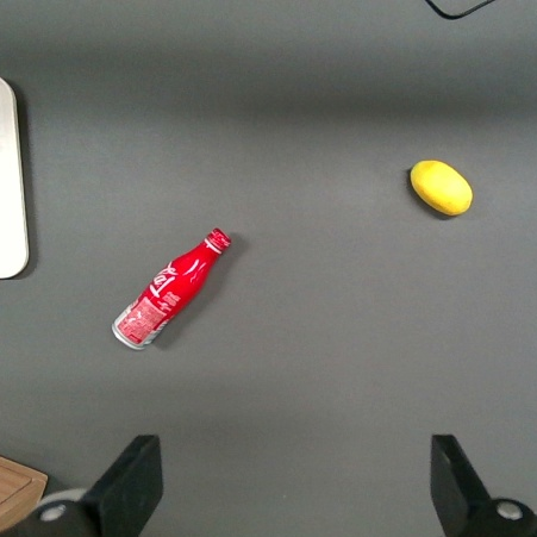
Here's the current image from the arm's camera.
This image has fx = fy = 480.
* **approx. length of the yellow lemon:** 8 cm
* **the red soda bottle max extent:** 18 cm
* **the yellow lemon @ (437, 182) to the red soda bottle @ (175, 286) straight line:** 32 cm
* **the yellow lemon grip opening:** 5 cm
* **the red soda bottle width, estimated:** 5 cm
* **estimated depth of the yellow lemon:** 54 cm
